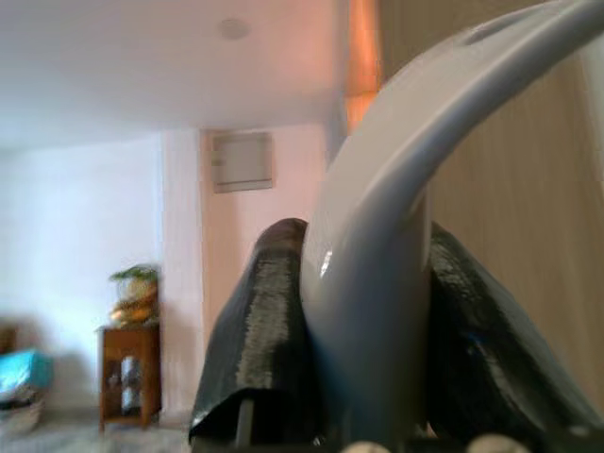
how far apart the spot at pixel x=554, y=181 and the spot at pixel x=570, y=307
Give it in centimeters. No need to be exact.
That's roughly 27 centimeters.
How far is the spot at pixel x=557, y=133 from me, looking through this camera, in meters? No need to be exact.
Maybe 0.85 meters.
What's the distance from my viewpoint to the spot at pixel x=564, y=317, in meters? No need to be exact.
Depth: 0.80 meters.
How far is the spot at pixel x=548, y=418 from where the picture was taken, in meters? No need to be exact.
About 0.07 meters.
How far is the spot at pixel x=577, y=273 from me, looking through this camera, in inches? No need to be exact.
Depth: 32 inches.
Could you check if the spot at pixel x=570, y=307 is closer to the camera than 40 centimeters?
no
